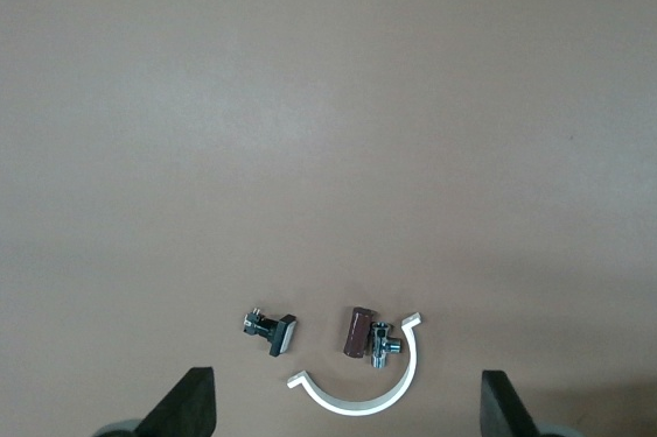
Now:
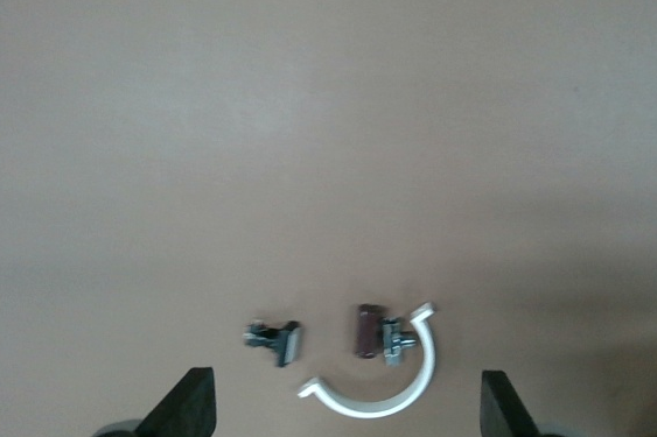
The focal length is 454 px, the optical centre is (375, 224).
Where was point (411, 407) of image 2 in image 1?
[390, 409]
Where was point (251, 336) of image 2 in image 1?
[249, 323]
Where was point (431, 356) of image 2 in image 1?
[414, 362]
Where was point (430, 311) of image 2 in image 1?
[418, 321]
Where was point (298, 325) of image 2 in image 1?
[294, 319]
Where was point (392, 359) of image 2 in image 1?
[377, 362]
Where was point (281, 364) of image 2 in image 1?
[274, 353]
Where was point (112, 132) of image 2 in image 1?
[151, 119]
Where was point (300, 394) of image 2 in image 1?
[287, 384]
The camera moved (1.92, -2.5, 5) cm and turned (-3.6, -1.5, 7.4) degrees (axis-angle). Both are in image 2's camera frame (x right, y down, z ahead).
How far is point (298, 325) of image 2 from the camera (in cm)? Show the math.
In image 1: (294, 319)
Lens distortion: small
Without the rotation = (294, 319) rotated by (3.6, 1.5, -7.4) degrees = (318, 298)
Parallax in y = 298 - 325 = -27 px
Pixels from centre = 298 - 224 = 74 px
Depth = (focal length * move down - pixels from centre * move ahead) / parallax = (454 * (-2.5) - 74 * 5) / (-27) = (-1135 - 370) / (-27) = -1505 / (-27) = 55.7 cm
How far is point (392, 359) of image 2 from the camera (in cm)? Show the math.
In image 1: (377, 362)
Lens distortion: small
Without the rotation = (377, 362) rotated by (3.6, 1.5, -7.4) degrees = (404, 329)
Parallax in y = 329 - 359 = -30 px
Pixels from centre = 329 - 224 = 105 px
Depth = (focal length * move down - pixels from centre * move ahead) / parallax = (454 * (-2.5) - 105 * 5) / (-30) = (-1135 - 525) / (-30) = -1660 / (-30) = 55.3 cm
